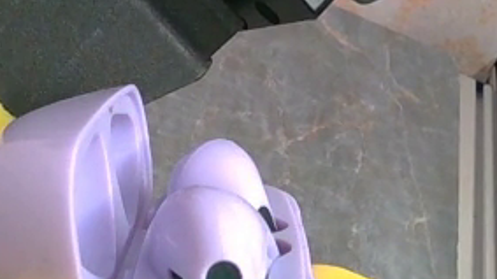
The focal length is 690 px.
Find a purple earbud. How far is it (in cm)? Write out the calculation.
Position in the image: (213, 250)
Edges: (153, 218), (266, 274)
Size in pixels = √((266 - 153)² + (274 - 218)²) = 126 px
Actual size ≈ 1.3 cm
Depth = focal length · actual size / size in pixels = 690 · 1.3 / 126 = 7.1 cm
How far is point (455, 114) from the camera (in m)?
0.578
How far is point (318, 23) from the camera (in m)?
0.627
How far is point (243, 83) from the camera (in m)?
0.529
